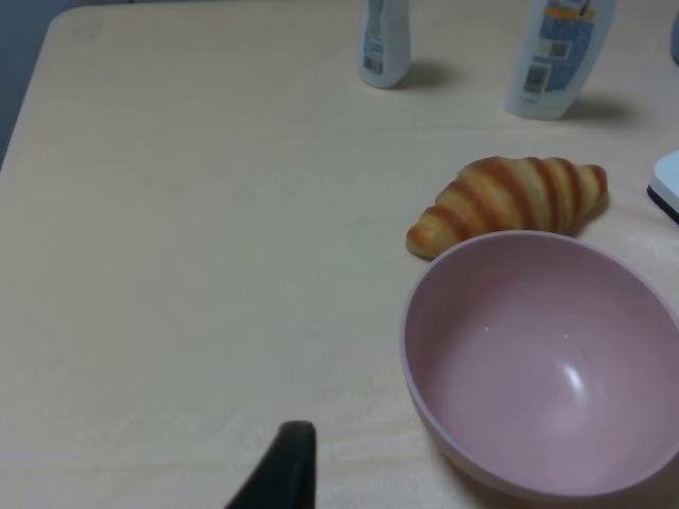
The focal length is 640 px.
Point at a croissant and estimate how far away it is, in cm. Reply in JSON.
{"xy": [509, 203], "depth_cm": 41.1}
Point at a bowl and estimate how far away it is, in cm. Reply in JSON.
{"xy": [546, 366], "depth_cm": 37.1}
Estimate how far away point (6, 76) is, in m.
0.659
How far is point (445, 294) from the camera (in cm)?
36.1
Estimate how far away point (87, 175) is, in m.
0.486
